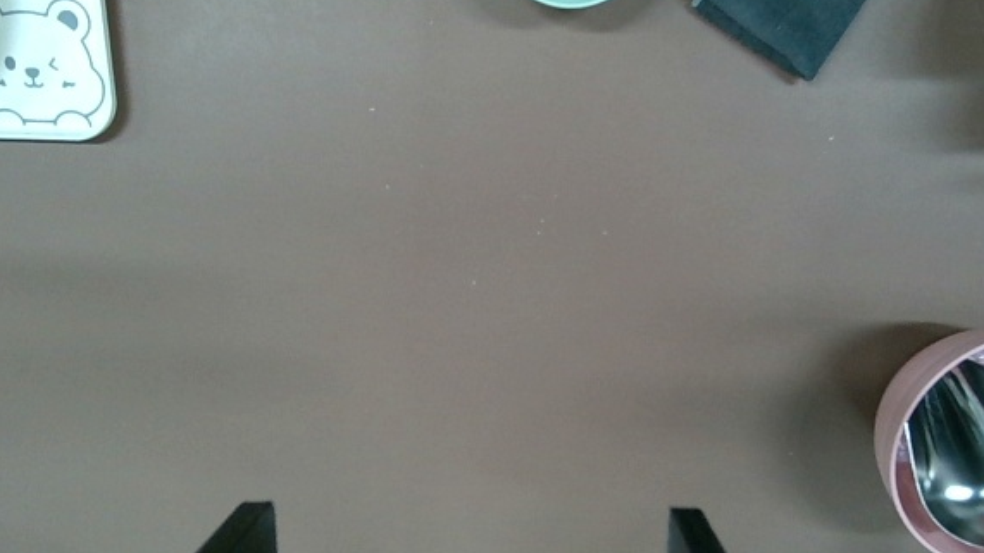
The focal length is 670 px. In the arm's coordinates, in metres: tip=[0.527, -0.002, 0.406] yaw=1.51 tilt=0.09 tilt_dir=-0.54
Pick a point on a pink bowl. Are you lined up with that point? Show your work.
Pink bowl: at (921, 372)
Spot straight below the gripper: (523, 258)
Error right in the image ~ 0.297 m
Error up in the image ~ -0.076 m
Image right, in the arm's axes = (cos(yaw), sin(yaw)) = (cos(1.51), sin(1.51)) = (0.061, 0.998)
Image up, in the arm's axes = (-sin(yaw), cos(yaw)) = (-0.998, 0.061)
Move = error right * image right + error up * image up = 0.297 * (0.061, 0.998) + (-0.076) * (-0.998, 0.061) = (0.094, 0.292) m
New position = tip + move = (0.527, -0.002) + (0.094, 0.292) = (0.621, 0.290) m
Distance to move = sqrt(0.094**2 + 0.292**2) = 0.307 m
Lined up (within 0.02 m)? 0.307 >= 0.02, so no
